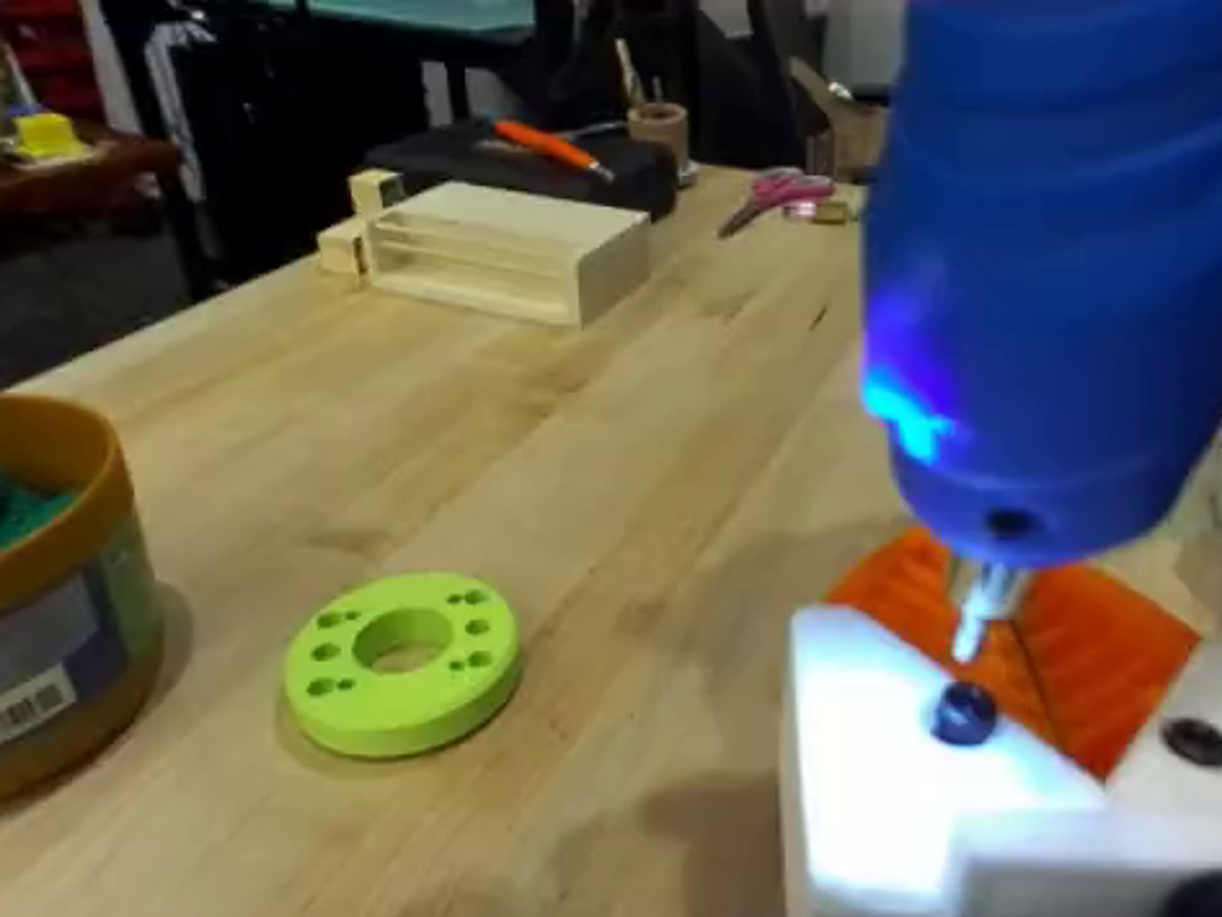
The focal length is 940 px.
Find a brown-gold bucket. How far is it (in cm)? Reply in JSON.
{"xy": [21, 621], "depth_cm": 29.7}
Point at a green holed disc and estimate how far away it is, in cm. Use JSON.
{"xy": [404, 657], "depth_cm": 38.7}
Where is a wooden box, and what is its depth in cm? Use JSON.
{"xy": [486, 246], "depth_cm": 68.5}
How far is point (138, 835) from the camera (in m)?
0.317
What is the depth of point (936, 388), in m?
0.092
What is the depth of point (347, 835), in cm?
31.9
